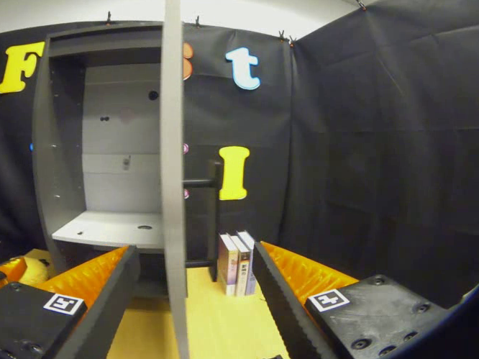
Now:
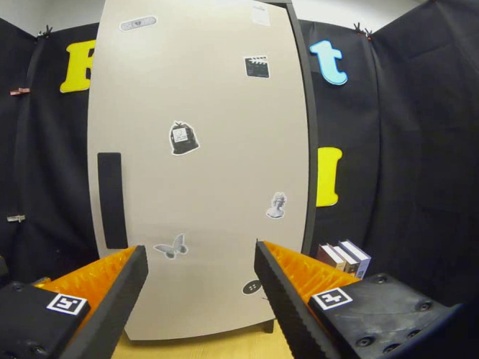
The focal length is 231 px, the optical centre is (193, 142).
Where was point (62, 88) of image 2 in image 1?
[0, 89]
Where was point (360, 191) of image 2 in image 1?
[270, 187]
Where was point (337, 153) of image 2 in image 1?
[245, 152]
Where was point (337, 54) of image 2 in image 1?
[253, 60]
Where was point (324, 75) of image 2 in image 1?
[235, 81]
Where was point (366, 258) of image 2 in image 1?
[257, 247]
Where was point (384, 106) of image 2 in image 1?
[296, 109]
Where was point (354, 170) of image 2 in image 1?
[263, 168]
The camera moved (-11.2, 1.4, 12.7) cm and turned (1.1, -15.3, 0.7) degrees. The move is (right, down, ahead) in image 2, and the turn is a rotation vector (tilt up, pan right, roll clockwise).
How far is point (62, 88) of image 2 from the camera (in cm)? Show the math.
Same point in image 1: (0, 89)
Lens distortion: too large to triangulate
Depth: about 94.6 cm
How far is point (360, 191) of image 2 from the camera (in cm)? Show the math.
Same point in image 1: (270, 187)
Lens distortion: too large to triangulate
Depth: about 90.0 cm
